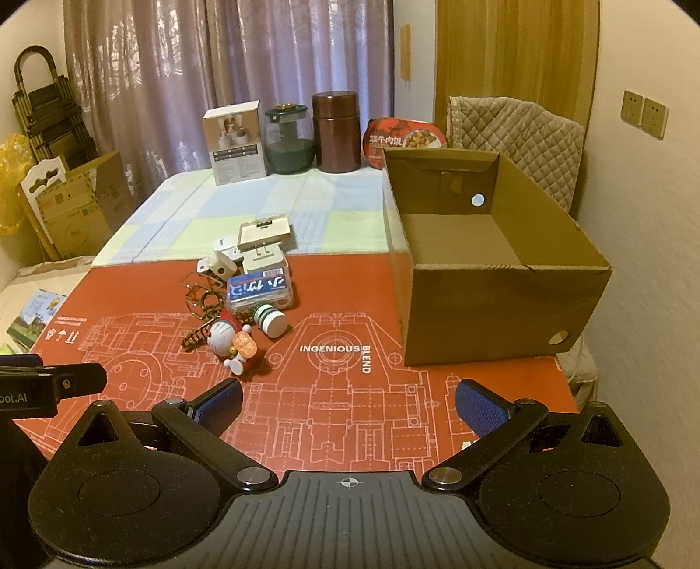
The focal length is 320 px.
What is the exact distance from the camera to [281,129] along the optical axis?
0.675m

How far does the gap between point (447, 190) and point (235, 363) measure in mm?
443

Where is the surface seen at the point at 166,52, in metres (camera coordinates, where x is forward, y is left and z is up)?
(1.108, 0.933, 1.279)

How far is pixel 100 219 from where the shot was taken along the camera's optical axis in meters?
1.021

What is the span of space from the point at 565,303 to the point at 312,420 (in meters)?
0.273

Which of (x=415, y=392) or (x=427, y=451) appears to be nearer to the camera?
(x=427, y=451)

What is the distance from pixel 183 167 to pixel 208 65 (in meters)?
0.618

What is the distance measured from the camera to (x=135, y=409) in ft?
0.996

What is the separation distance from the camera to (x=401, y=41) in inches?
34.65

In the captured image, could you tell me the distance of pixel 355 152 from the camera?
72.5cm

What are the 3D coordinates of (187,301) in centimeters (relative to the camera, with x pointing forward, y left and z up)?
(43.5, 23.4, 0.2)

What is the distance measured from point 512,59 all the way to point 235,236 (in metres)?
0.803

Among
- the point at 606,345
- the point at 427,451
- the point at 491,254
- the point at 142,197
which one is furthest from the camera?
the point at 142,197

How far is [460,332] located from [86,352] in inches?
19.48

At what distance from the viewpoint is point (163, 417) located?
7.5 cm

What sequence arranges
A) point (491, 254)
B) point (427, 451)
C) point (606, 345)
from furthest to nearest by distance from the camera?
point (606, 345)
point (491, 254)
point (427, 451)

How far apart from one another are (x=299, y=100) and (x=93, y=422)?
166.1cm

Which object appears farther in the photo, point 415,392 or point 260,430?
point 415,392

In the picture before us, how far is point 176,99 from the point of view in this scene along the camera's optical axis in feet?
4.285

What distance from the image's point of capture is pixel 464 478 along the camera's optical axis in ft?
0.185

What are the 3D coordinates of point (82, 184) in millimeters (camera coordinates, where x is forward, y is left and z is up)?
(917, 1055, 469)

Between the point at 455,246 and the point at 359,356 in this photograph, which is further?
the point at 455,246

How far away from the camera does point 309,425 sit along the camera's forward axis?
0.295 metres
